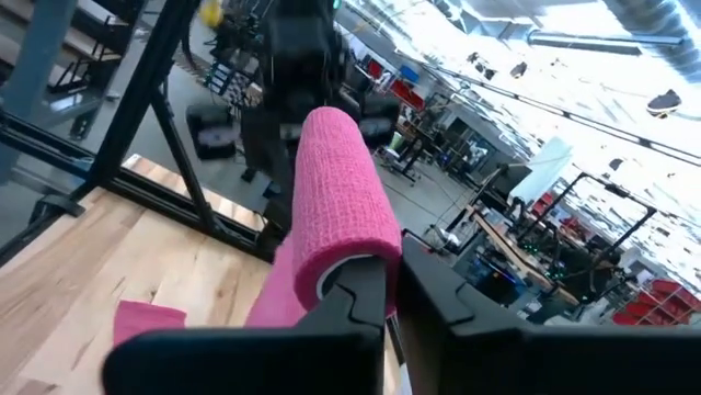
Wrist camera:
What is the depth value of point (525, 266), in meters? roughly 2.990 meters
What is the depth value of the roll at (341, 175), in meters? roughly 0.117 meters
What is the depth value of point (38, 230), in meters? roughly 0.535 meters
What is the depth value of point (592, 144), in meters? roughly 4.468 meters
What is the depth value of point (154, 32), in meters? roughly 0.584 meters
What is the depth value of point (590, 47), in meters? roughly 3.497 meters
